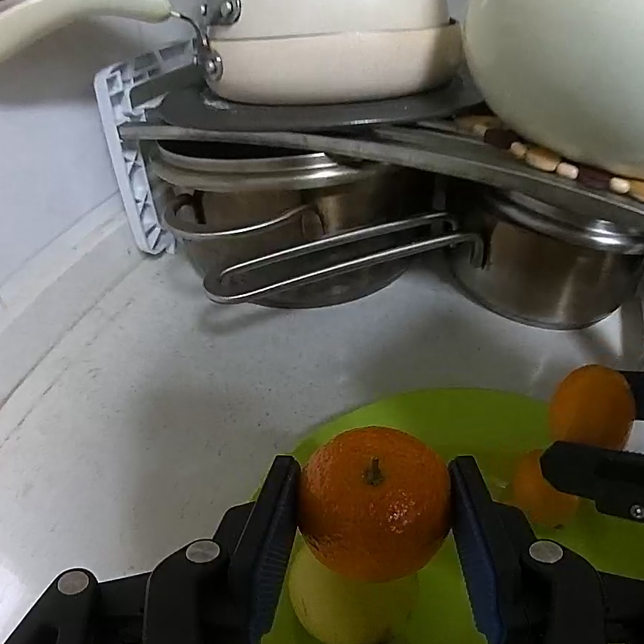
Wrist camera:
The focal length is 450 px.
If the arm must stay on the far side of the white kettle from the big orange near (376, 491), which side of the white kettle should it be on, right or left?
Answer: Right.
If a robot asked for the rightmost of the white kettle and the big orange near (376, 491) picked the white kettle, did it make a mistake?
Answer: No.
Cutting away the image from the bottom up, is the white kettle gone before the big orange near (376, 491)?
Answer: No.
